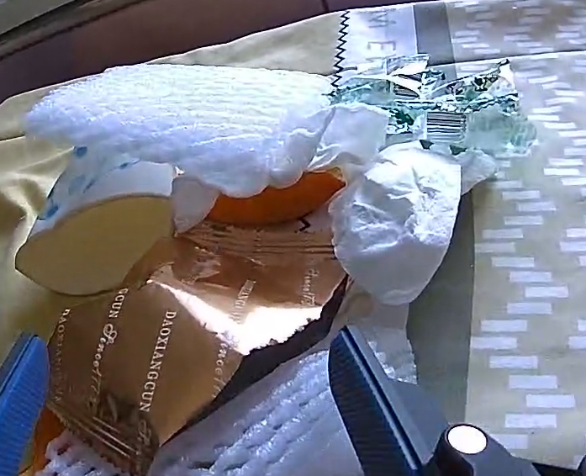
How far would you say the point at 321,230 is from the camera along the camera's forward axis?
20.3 centimetres

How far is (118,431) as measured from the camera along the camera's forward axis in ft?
0.410

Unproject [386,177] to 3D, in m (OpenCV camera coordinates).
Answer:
(0.031, -0.020, 0.170)

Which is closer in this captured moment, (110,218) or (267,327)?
(267,327)

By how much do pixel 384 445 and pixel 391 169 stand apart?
0.343ft

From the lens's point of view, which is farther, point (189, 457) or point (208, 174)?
point (208, 174)

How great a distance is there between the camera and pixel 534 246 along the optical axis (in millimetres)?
180

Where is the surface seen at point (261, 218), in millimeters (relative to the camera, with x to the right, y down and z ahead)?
(-13, -8, 211)

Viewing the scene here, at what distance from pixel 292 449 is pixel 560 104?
0.686 ft

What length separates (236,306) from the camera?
154 mm

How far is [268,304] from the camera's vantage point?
0.517 feet

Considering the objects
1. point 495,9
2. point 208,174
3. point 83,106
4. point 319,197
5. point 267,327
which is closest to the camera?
point 267,327

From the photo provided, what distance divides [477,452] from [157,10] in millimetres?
609

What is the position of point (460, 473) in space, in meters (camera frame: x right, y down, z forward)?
(0.029, 0.038, 0.077)

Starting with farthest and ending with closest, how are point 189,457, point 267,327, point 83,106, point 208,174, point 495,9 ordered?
point 495,9 > point 83,106 > point 208,174 > point 267,327 > point 189,457

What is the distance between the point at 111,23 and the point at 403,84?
0.497 metres

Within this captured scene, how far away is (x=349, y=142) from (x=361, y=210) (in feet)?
0.103

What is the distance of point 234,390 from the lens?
0.433ft

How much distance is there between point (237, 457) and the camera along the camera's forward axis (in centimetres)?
12.2

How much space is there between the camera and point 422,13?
31.7cm

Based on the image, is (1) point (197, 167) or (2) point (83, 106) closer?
(1) point (197, 167)

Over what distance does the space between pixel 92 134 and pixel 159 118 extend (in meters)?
0.029

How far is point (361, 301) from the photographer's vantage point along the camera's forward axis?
6.96 inches
